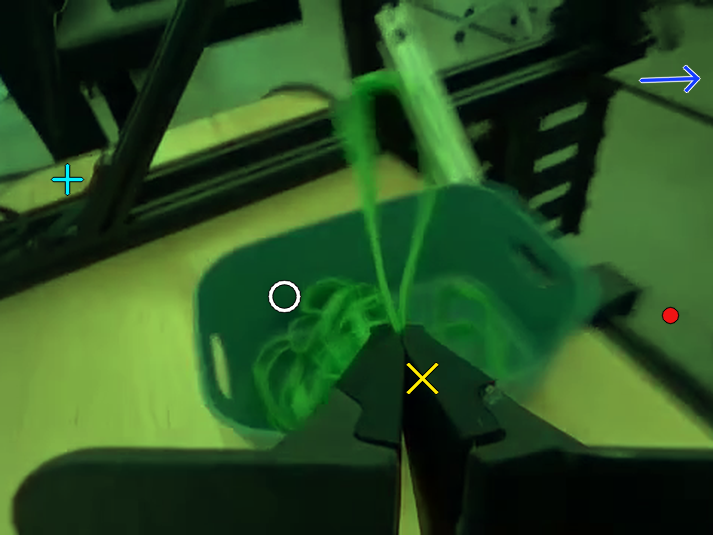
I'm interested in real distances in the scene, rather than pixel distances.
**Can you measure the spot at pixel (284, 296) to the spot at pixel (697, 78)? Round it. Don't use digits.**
Two hundred fifty centimetres

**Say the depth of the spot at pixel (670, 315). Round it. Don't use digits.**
One hundred twenty-one centimetres

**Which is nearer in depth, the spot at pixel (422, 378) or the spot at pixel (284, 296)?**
The spot at pixel (422, 378)

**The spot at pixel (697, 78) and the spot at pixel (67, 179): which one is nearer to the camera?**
The spot at pixel (67, 179)

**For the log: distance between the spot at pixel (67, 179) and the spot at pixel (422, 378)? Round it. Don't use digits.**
Forty-six centimetres

